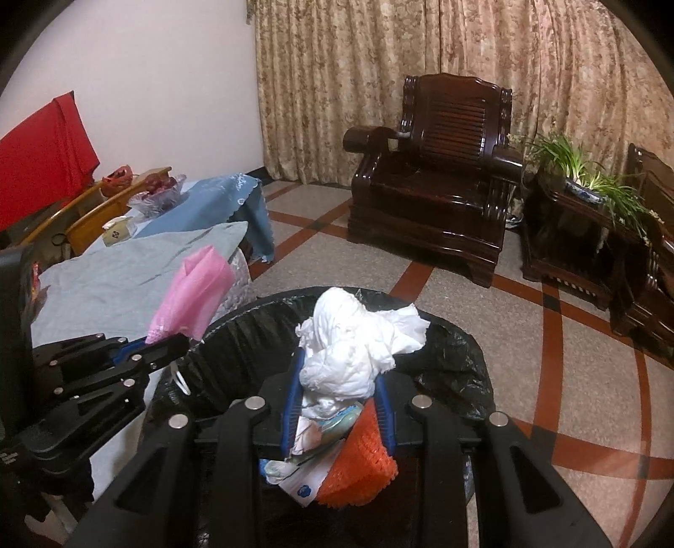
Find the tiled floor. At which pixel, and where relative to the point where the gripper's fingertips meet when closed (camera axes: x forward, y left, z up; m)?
(484, 304), offset (0.865, -0.635, -0.035)

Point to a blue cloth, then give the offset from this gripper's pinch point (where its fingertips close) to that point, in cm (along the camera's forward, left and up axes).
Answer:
(219, 202), offset (72.9, 43.8, 35.3)

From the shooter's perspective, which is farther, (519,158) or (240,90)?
(240,90)

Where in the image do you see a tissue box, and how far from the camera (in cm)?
[120, 232], 61.0 cm

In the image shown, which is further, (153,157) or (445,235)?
(153,157)

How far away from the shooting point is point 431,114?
1282 mm

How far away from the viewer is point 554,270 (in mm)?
988

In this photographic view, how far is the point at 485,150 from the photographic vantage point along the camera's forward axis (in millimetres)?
1187

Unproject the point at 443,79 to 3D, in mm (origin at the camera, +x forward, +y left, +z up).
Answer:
(1124, -663, 1299)

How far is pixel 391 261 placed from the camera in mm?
1272

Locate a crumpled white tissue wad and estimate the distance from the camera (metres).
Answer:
[358,337], 0.104 metres

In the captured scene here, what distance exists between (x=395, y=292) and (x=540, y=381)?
0.712m

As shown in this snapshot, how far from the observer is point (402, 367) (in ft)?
0.904

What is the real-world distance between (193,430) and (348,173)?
230.3 cm

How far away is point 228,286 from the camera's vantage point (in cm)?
19.1

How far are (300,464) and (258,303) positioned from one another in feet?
0.710

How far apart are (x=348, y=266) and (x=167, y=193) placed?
87.6 cm

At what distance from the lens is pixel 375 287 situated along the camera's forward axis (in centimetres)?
112.6

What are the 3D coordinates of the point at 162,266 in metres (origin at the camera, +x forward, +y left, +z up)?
(0.468, 0.378, 0.046)

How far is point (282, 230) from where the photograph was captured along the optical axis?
1.602 metres

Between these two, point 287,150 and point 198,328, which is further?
point 287,150
